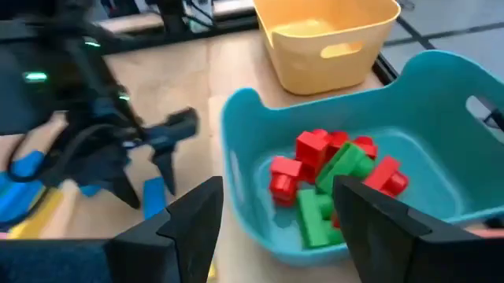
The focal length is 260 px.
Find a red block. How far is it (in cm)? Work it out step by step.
Location: (386, 179)
Opposite edges: (375, 167), (402, 190)
Span in the image = sqrt((402 - 375)^2 + (190 - 167)^2) = 35 px
Real span ≈ 3.8 cm
Distance = focal length * real span / span in the image = 260 * 3.8 / 35 = 28.2 cm
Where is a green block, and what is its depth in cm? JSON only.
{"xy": [350, 163], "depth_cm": 28.1}
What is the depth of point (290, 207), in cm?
30.8
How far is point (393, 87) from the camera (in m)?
0.318
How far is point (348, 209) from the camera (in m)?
0.090
